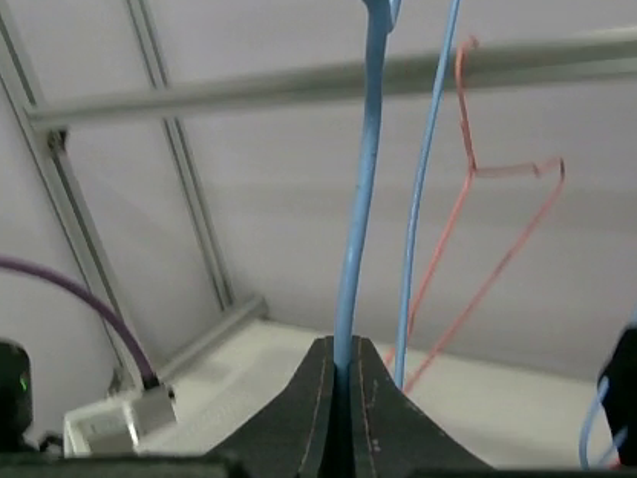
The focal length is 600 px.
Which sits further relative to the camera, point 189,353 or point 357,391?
point 189,353

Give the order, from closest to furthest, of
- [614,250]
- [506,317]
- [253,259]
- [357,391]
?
[357,391] < [614,250] < [506,317] < [253,259]

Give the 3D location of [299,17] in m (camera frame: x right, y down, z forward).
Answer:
(-0.026, -0.318, 0.885)

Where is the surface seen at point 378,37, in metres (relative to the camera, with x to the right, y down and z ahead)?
(0.013, -0.042, 0.128)

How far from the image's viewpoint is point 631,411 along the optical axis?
32.0 centimetres

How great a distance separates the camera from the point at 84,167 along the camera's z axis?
3.268 feet

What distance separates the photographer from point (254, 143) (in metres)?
1.06

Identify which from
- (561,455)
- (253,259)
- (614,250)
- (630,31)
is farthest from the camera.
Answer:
(253,259)

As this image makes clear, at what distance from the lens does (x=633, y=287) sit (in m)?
0.77

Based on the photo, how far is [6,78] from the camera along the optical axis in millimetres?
814

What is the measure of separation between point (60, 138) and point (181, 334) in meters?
0.48

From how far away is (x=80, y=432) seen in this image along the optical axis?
36.0cm

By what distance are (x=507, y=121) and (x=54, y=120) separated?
0.59 metres

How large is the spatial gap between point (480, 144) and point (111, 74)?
61.7 cm

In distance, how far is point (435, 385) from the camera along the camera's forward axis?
0.90m

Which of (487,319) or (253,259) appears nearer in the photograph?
(487,319)

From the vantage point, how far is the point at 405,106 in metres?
0.85

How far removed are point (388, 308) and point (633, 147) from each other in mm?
477

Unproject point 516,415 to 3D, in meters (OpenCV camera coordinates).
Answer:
(0.275, 0.245, 0.798)

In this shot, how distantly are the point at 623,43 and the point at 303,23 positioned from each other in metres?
0.57

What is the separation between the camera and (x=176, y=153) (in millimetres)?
1143

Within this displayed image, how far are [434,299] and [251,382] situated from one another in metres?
0.33
